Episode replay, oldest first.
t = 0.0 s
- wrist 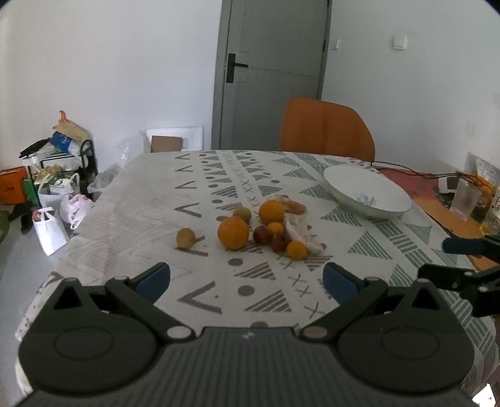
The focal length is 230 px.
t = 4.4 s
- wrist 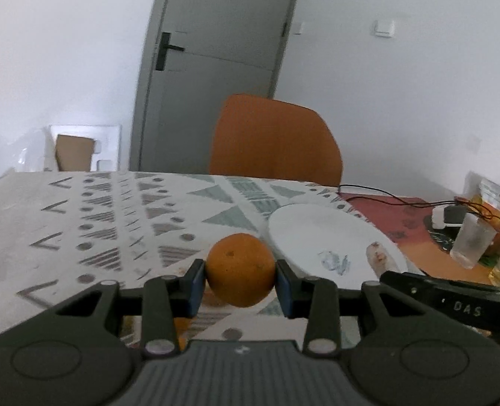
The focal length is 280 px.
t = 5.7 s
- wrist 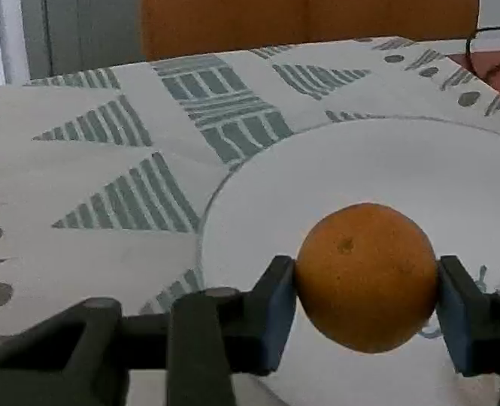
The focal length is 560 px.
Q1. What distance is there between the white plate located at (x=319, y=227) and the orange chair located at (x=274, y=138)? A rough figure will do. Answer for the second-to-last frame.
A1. 20 inches.

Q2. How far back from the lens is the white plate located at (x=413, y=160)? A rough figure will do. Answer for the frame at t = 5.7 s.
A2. 11 inches.

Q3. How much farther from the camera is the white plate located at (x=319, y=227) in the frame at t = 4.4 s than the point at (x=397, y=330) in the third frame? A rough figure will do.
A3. 11 inches.

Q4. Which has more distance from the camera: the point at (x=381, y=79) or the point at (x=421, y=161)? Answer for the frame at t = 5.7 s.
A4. The point at (x=381, y=79).

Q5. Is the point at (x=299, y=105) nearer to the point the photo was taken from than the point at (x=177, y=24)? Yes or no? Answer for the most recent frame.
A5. Yes.

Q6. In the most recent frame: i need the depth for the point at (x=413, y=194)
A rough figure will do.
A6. 11 inches.

